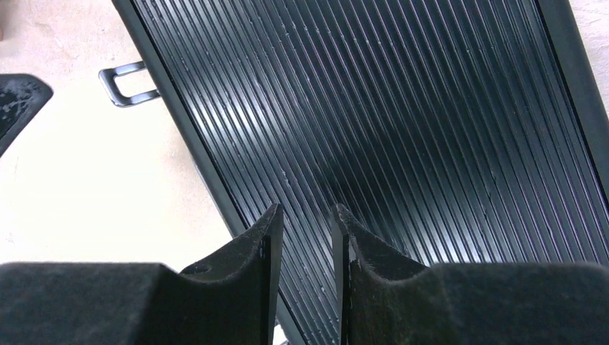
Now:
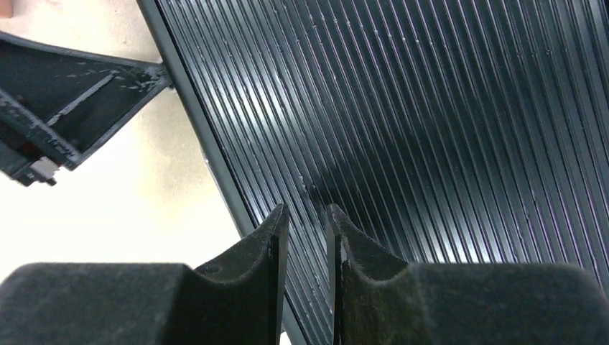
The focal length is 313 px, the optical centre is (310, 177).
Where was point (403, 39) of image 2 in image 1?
[367, 41]
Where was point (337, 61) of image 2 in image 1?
[310, 64]
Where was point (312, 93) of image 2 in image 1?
[289, 94]
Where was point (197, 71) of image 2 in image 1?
[181, 80]
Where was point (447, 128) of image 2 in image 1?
[412, 119]
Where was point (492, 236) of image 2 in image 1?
[461, 216]
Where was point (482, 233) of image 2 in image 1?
[453, 214]
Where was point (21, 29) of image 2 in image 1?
[12, 51]
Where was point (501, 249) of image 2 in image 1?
[470, 228]
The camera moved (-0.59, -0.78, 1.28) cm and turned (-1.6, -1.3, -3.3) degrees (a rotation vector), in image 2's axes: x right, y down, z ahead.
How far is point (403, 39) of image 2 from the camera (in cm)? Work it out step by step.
Match in image 1: (367, 41)
Lens distortion: small
Without the rotation = (367, 41) rotated by (1.6, 1.3, 3.3) degrees = (383, 34)
Parallax in x = 383 - 403 = -20 px
Pixels from centre = 383 - 310 = 73 px
Depth = (focal length * move right - pixels from centre * move ahead) / parallax = (313 * (-0.59) - 73 * 1.28) / (-20) = (-184.67 - 93.44) / (-20) = -278.11 / (-20) = 13.9 cm
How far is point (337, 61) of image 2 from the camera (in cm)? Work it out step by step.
Match in image 1: (310, 64)
Lens distortion: small
Without the rotation = (310, 64) rotated by (1.6, 1.3, 3.3) degrees = (324, 54)
Parallax in x = 324 - 337 = -13 px
Pixels from centre = 324 - 310 = 14 px
Depth = (focal length * move right - pixels from centre * move ahead) / parallax = (313 * (-0.59) - 14 * 1.28) / (-13) = (-184.67 - 17.92) / (-13) = -202.59 / (-13) = 15.6 cm
